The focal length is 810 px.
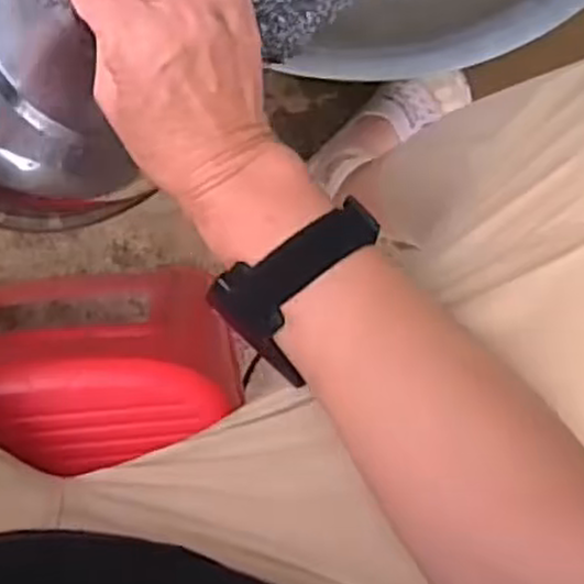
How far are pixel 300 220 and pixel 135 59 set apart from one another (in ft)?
0.345

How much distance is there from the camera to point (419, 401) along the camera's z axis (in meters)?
0.366

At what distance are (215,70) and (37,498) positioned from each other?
0.788 feet

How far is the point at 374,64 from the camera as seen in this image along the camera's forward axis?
775 millimetres

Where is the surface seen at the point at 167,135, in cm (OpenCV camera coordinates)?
(-5.7, -7.1, 36.3)

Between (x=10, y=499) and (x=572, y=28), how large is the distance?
32.81 inches

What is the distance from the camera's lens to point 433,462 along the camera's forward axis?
36.3 cm

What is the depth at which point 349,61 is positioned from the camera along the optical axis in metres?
0.776

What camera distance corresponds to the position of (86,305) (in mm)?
850

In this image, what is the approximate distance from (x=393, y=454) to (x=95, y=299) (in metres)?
0.544

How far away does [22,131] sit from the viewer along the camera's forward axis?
417 millimetres

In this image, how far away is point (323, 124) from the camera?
0.886m

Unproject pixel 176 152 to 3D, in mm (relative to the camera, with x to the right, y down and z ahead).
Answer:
(-53, -64, 368)

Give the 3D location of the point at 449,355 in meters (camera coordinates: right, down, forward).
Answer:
(0.064, 0.024, 0.370)

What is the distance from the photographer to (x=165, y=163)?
37.1cm

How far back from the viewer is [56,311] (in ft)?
2.760
